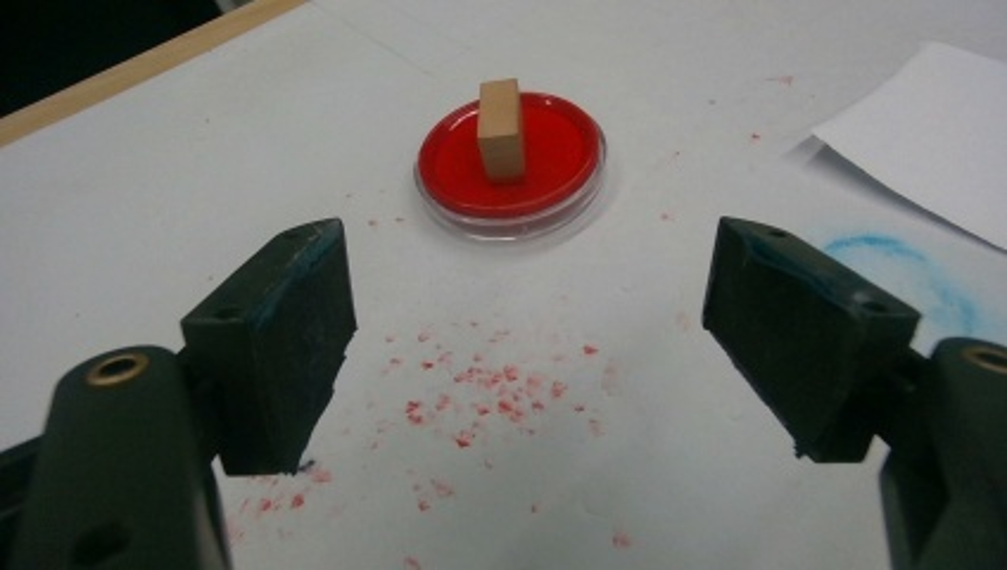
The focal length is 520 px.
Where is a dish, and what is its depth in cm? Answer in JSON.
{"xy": [559, 155], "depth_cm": 20.9}
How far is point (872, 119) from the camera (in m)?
0.211
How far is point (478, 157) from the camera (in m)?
0.217
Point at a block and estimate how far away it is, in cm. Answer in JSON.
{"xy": [502, 129], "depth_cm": 18.6}
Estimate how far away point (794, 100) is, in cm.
22.7
